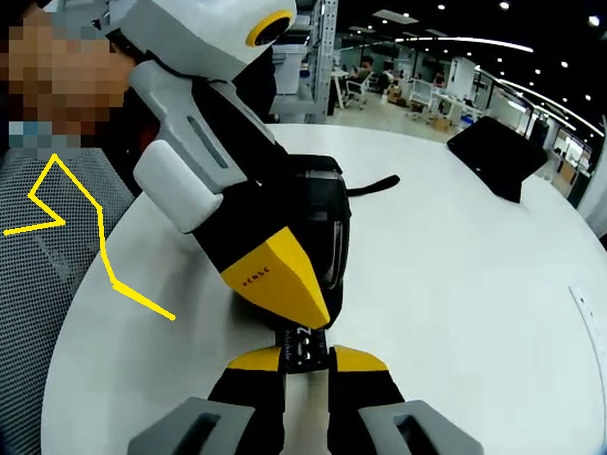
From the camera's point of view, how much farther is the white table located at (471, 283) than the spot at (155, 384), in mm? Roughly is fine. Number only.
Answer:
72
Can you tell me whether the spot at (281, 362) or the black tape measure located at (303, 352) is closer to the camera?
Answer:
spot at (281, 362)
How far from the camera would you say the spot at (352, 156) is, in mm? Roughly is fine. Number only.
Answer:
350
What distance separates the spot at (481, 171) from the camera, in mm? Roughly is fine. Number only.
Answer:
351
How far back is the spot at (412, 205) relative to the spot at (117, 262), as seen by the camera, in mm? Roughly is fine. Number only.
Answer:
87
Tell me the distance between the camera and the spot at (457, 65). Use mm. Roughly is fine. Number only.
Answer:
3466
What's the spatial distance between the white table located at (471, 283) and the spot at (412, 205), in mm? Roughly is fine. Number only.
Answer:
117
